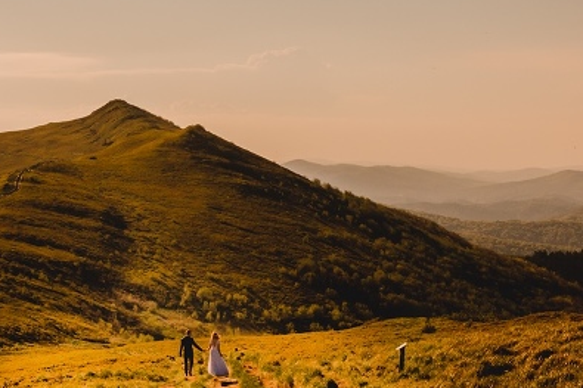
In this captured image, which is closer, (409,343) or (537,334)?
(537,334)

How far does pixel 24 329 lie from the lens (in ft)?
192

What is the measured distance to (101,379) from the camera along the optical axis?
33.4m

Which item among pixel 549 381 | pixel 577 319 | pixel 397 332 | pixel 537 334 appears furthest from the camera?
pixel 397 332

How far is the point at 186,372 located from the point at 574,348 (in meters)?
20.6

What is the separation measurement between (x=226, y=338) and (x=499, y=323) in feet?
94.4

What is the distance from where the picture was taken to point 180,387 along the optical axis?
3166 cm

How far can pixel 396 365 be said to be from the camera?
3052 cm

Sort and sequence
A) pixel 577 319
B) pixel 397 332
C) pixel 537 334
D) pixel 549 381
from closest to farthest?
pixel 549 381 < pixel 537 334 < pixel 577 319 < pixel 397 332

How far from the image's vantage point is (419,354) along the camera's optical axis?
30.1m

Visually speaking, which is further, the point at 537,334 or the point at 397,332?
the point at 397,332

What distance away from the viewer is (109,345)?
60.8m

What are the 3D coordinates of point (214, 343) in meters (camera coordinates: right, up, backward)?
(-4.45, -8.44, -35.53)

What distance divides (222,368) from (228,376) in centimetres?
60

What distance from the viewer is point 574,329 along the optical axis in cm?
2842

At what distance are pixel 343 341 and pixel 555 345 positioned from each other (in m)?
24.2

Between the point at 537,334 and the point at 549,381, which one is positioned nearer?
the point at 549,381

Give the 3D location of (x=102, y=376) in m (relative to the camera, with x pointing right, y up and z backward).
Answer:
(-10.73, -10.35, -34.73)

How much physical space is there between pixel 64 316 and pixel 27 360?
911 inches

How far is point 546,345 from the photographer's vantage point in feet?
83.4

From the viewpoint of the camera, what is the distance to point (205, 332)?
75.3 m

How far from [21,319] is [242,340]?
22.6 m

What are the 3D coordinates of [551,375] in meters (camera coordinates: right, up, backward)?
(7.98, -5.66, -21.03)
